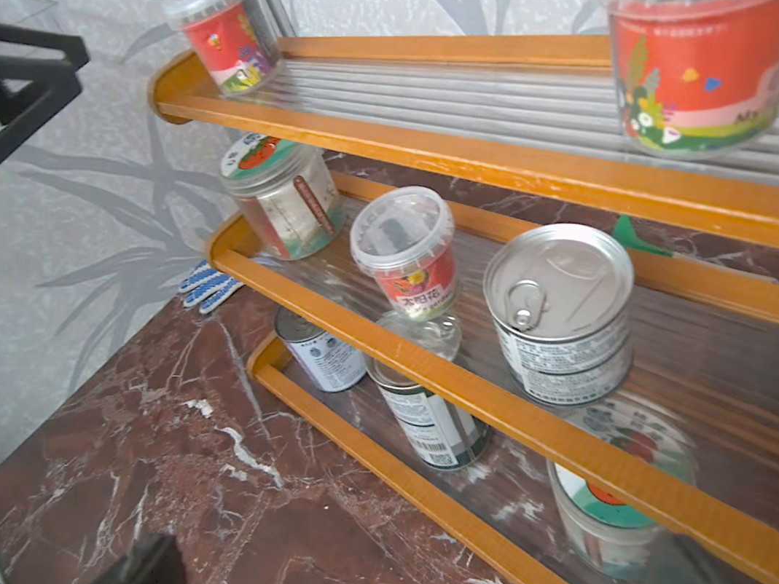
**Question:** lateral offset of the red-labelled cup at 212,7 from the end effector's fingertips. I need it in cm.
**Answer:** left by 13.7 centimeters

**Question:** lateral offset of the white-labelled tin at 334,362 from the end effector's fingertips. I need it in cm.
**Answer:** left by 8.1 centimeters

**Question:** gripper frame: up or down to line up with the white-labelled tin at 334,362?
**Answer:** down

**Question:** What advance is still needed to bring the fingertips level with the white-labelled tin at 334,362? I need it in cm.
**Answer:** roughly 33.4 centimeters

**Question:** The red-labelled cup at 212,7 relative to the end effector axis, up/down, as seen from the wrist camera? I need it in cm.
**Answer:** up by 9.0 centimeters

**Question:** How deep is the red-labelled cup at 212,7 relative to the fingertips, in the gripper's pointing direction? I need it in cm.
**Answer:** roughly 30.5 centimeters

